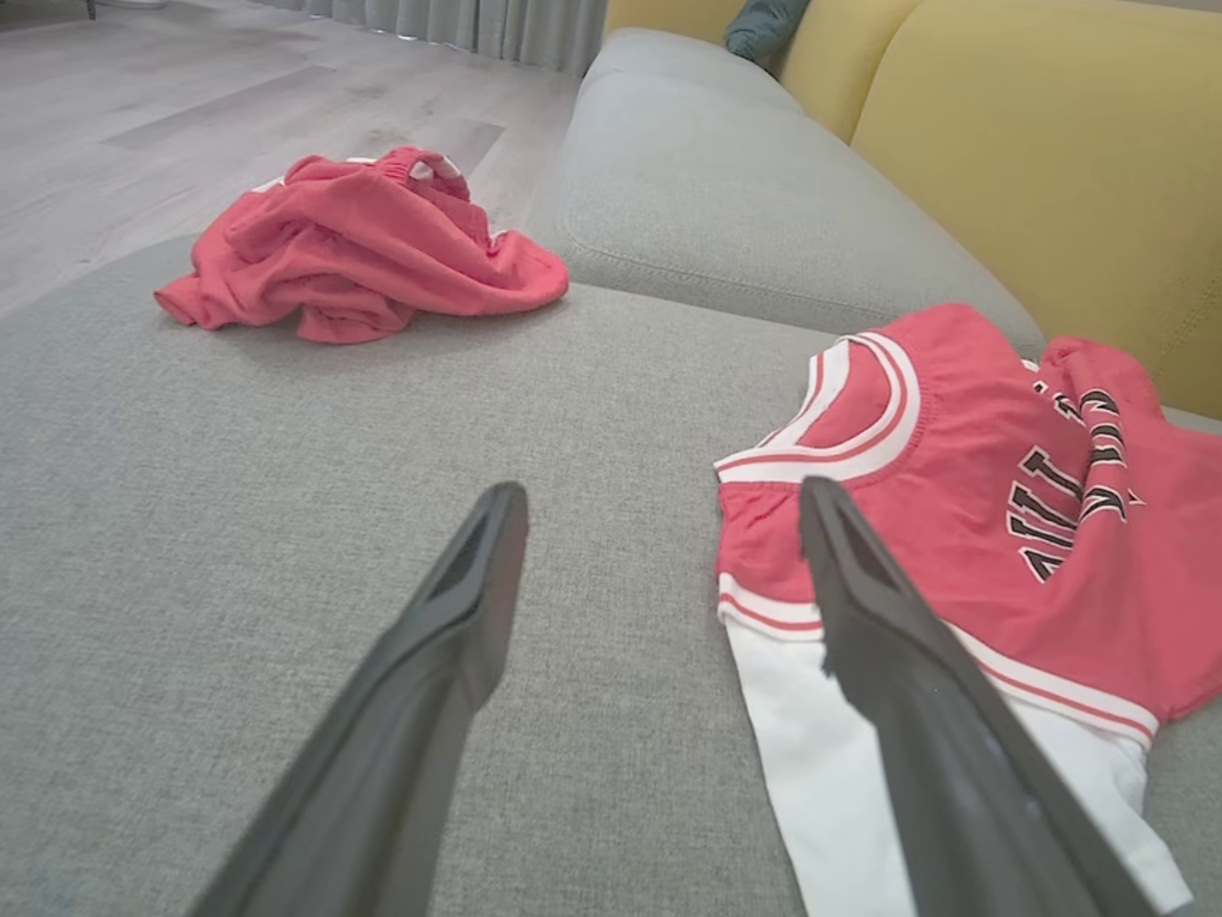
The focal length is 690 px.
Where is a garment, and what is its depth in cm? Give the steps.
Pixel: (355, 244)
Edge pixels: (350, 161), (366, 339)
Span in the image = √((366 − 350)² + (339 − 161)²) = 179 px
Actual span ≈ 8.1 cm
Depth = focal length × actual span / span in the image = 690 × 8.1 / 179 = 31.2 cm
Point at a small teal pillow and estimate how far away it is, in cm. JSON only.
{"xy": [762, 28], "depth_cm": 218.1}
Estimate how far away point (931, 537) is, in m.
0.29
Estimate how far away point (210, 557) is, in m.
0.22
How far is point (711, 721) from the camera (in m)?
0.21
